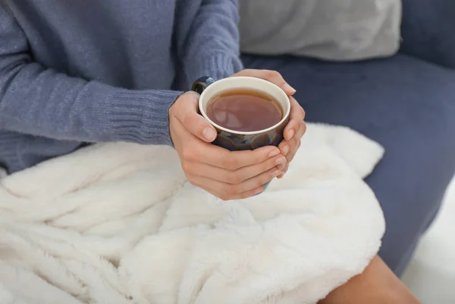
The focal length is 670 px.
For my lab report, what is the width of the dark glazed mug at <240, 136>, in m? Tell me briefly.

Around 0.110 m across.

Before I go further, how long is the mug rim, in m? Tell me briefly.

My estimate is 0.095 m.

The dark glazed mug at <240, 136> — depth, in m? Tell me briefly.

The depth is 0.687 m.

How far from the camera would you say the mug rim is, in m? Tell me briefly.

0.695 m or so.

